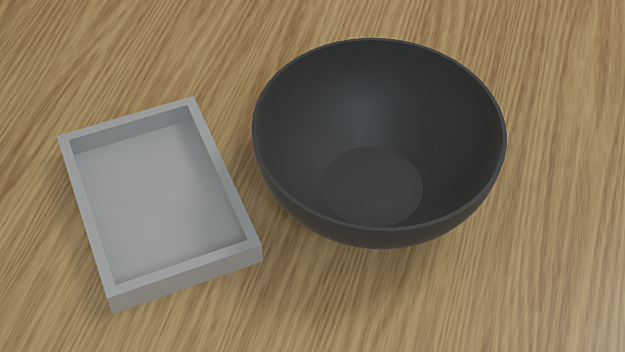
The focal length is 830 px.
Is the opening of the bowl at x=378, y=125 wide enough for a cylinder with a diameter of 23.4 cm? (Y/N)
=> N
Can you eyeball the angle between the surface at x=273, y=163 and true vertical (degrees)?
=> 35
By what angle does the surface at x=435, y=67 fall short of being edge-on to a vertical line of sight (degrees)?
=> 9
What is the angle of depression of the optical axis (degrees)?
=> 52
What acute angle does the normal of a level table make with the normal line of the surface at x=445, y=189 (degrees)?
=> 38
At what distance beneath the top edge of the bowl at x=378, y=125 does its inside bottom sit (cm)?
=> 5.9
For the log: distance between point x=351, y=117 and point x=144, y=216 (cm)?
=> 15.0
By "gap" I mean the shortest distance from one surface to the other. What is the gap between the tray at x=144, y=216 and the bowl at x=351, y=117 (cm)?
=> 2.2
